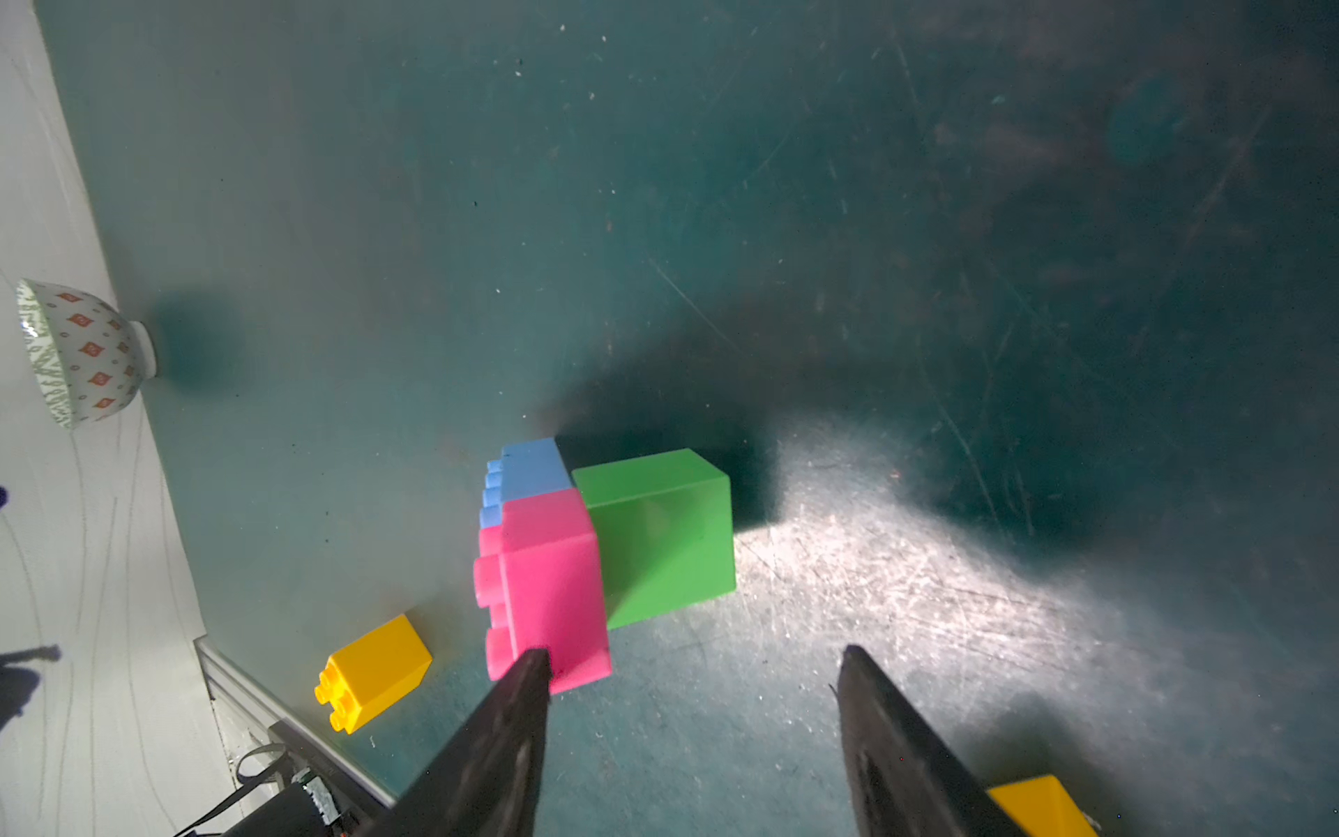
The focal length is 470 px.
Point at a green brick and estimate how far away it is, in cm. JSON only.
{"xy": [657, 501], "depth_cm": 12.1}
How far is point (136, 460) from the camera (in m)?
0.505
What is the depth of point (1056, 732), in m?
0.116
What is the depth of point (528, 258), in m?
0.180
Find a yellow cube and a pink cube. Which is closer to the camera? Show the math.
Yellow cube: pixel (374, 672), depth ~ 25.4 cm
Pink cube: pixel (537, 568), depth ~ 9.6 cm
Compare the depths: 9.6 < 25.4
Closer to the camera: pink cube
